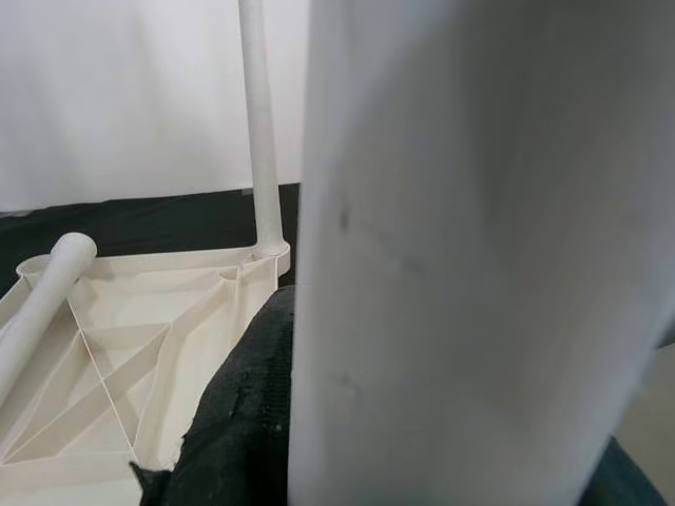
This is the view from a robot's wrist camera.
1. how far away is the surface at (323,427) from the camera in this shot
~7.0 cm
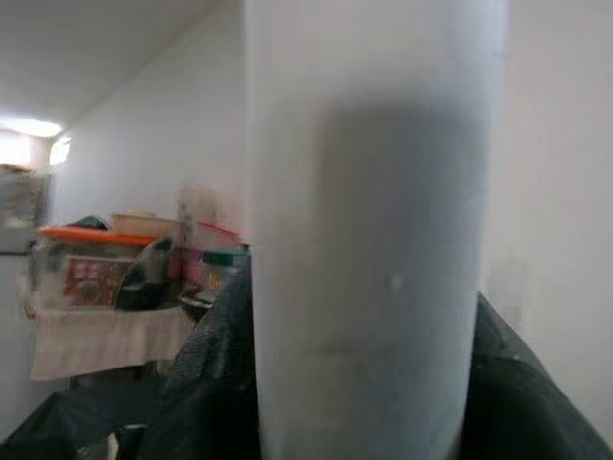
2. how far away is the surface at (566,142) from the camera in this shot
~81.9 cm
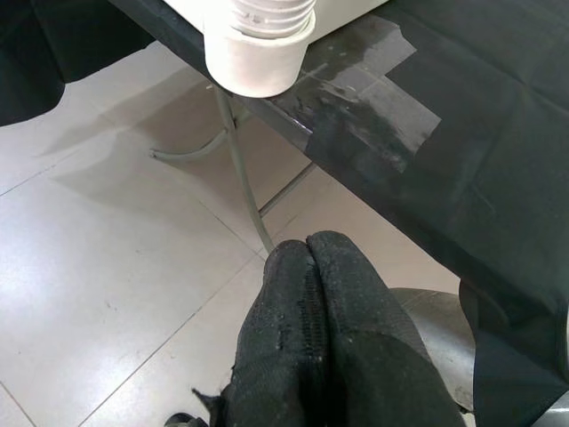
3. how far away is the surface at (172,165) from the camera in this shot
~97.5 cm
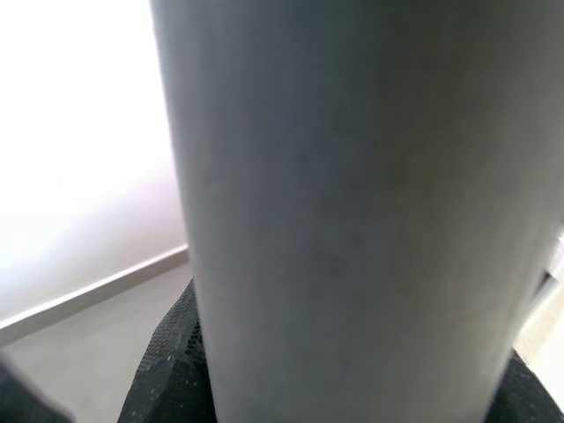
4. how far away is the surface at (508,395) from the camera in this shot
~6.7 cm
